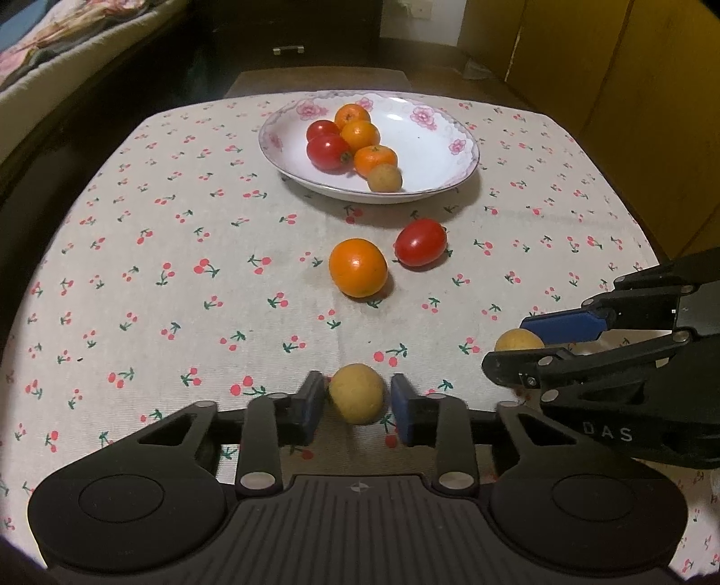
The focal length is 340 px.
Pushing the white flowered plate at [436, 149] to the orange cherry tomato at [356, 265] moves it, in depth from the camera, closer
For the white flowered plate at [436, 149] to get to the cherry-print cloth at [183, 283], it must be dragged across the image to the left.
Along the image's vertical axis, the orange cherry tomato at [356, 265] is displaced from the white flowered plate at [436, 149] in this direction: down.
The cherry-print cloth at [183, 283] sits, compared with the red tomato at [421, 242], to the left in the photo.
